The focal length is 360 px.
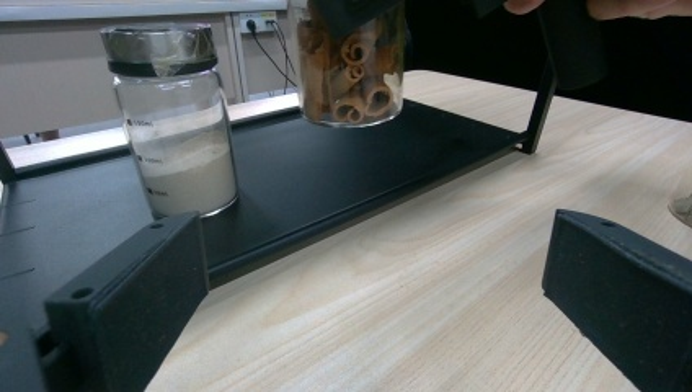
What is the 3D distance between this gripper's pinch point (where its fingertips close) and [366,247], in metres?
0.109

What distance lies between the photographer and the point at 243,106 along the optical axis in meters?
0.476

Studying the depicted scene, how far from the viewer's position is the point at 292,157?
1.015ft

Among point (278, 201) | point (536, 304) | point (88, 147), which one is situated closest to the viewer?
point (536, 304)

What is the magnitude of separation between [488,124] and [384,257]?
231 millimetres

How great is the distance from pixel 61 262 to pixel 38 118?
1493 millimetres

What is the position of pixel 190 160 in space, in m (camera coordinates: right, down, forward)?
(-0.091, -0.021, 0.208)

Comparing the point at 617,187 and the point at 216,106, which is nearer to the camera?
the point at 216,106

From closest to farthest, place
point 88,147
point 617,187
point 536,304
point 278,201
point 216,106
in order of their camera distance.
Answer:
point 536,304, point 216,106, point 278,201, point 617,187, point 88,147

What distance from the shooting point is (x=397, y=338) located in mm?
162

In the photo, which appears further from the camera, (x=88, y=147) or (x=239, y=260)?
(x=88, y=147)

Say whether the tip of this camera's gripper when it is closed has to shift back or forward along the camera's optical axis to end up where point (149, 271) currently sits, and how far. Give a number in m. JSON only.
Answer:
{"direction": "back", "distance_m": 0.046}

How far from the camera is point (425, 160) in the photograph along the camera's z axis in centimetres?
30.2

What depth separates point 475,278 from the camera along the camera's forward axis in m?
0.196

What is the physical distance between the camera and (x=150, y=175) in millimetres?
210

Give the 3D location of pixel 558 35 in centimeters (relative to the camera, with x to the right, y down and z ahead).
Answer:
(11.9, -9.0, 19.7)

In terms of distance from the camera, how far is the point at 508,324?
0.554ft

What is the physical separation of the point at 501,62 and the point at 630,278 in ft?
3.638

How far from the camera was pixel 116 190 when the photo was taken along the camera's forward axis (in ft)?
0.863

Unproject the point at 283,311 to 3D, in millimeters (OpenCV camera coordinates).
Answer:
(-31, 57, 176)

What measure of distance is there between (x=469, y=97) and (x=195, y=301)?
1.658ft

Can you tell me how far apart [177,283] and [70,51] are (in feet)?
5.208

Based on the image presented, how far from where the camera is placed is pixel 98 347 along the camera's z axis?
55 millimetres

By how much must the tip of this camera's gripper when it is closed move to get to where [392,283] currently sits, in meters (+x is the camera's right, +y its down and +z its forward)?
(0.016, 0.040, 0.080)

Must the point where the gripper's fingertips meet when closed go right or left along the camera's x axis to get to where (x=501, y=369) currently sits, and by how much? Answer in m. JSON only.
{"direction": "right", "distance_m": 0.056}

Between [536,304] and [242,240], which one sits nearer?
[536,304]
